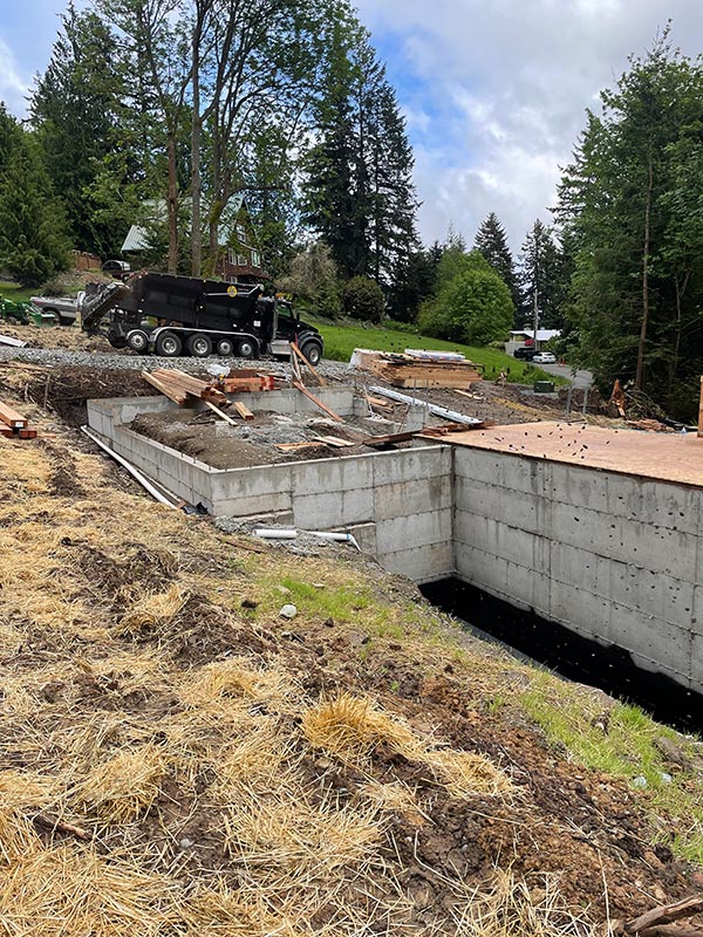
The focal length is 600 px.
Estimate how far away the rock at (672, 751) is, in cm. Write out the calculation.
Edges: (659, 737), (684, 769)
Real size ≈ 29.7 cm
Size in pixels = √((684 − 659)² + (769 − 737)²) = 41 px
Depth = focal length × real size / size in pixels = 600 × 29.7 / 41 = 434.6 cm
